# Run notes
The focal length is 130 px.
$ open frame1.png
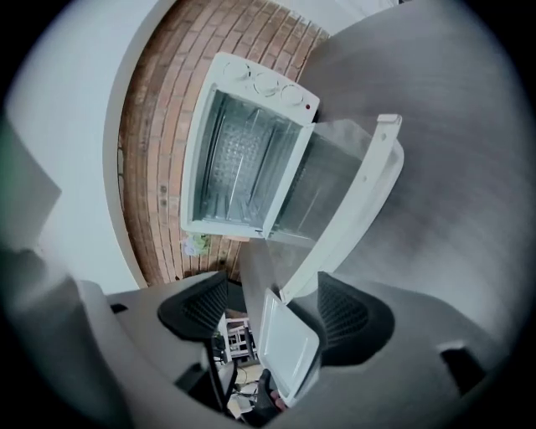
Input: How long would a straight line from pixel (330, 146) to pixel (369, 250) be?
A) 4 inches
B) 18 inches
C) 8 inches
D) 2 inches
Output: C) 8 inches
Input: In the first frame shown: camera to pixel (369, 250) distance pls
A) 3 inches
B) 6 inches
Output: B) 6 inches
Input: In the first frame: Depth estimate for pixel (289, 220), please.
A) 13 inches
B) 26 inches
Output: A) 13 inches
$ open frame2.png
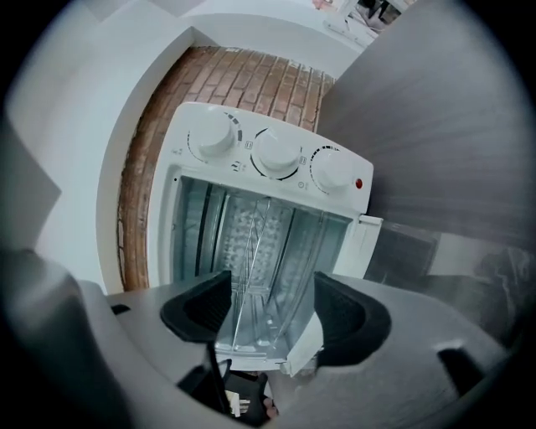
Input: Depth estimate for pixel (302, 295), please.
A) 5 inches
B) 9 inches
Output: B) 9 inches
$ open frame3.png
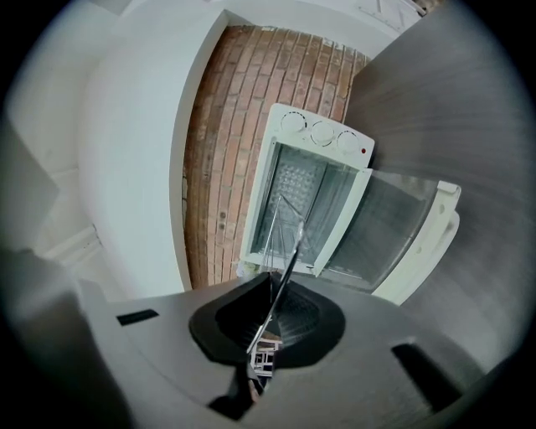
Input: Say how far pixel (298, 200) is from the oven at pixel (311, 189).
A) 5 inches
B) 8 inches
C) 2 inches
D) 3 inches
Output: D) 3 inches
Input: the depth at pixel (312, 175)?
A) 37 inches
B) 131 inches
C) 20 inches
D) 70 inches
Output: C) 20 inches
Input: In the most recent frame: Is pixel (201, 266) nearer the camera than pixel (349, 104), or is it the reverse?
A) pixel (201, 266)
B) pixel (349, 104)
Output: B) pixel (349, 104)
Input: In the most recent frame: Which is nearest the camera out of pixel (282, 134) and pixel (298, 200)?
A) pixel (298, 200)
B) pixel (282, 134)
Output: B) pixel (282, 134)
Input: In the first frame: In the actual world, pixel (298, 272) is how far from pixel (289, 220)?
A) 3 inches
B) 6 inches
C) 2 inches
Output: B) 6 inches
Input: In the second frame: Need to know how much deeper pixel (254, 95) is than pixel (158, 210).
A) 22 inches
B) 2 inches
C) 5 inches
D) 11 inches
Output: D) 11 inches
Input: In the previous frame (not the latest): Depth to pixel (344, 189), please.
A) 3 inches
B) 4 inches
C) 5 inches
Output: C) 5 inches
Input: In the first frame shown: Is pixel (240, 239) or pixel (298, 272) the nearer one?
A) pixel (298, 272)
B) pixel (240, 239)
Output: A) pixel (298, 272)
